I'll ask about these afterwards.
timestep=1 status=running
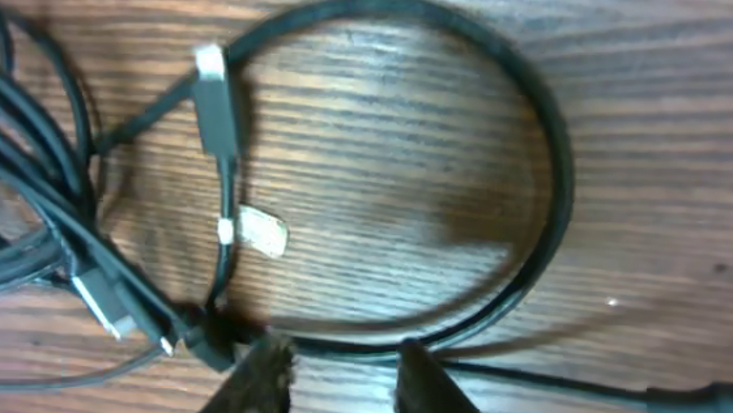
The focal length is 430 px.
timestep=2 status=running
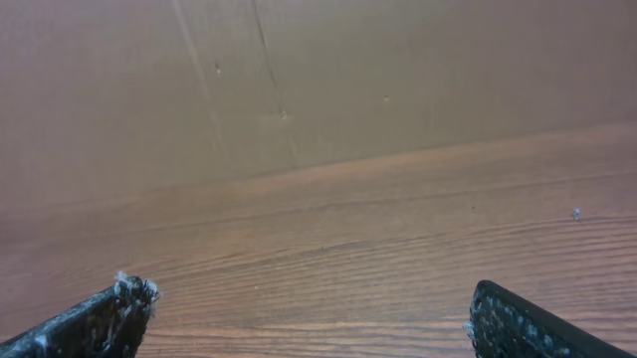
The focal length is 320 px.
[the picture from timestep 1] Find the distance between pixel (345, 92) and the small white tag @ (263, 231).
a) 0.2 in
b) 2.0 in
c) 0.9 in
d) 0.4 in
b
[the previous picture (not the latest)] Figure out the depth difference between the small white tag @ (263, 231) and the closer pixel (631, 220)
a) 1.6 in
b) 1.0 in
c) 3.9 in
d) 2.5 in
b
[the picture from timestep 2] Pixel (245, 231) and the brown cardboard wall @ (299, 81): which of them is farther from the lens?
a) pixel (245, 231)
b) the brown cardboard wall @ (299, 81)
b
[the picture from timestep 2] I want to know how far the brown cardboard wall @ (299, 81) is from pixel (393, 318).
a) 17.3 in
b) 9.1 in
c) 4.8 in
a
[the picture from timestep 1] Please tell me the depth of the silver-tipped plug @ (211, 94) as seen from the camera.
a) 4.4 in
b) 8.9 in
a
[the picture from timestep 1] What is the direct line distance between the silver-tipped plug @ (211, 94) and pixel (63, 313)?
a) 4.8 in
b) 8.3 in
a
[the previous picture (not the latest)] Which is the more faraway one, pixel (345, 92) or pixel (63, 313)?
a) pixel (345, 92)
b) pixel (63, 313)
b
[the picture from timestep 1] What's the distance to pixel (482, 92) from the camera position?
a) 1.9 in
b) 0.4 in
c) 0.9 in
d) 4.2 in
d
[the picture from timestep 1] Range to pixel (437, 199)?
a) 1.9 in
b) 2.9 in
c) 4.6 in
c
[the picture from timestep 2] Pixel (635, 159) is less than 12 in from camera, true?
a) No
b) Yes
a
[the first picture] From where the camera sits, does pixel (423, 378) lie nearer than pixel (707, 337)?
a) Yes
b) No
a
